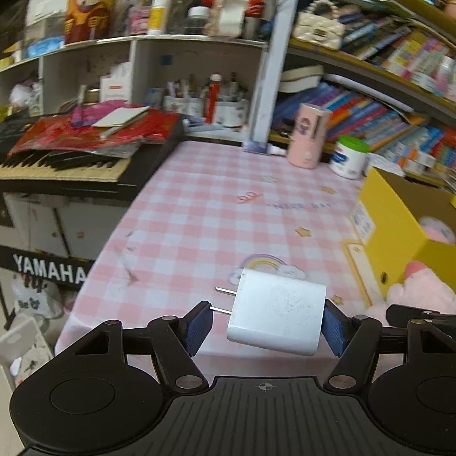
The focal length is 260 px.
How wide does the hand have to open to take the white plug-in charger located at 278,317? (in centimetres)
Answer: 4.5 centimetres
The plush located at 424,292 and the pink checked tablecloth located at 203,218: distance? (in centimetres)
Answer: 33.3 centimetres
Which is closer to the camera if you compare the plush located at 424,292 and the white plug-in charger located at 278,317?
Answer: the white plug-in charger
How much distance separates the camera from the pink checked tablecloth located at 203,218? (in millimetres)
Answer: 410 millimetres
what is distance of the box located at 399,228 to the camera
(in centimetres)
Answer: 33.2 centimetres
